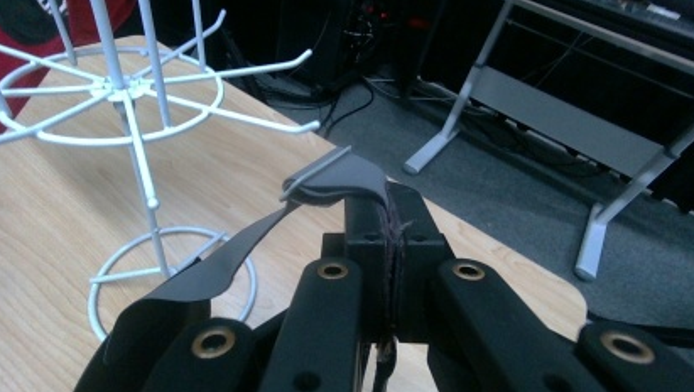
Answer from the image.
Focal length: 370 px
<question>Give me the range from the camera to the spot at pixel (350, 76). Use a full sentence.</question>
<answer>The picture puts the spot at pixel (350, 76) at a depth of 1.87m.</answer>
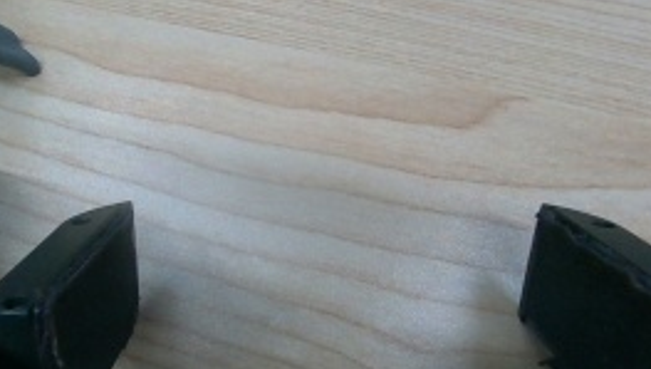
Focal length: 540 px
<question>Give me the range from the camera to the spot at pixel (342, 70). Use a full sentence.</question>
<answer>The picture puts the spot at pixel (342, 70) at a depth of 0.14m.</answer>
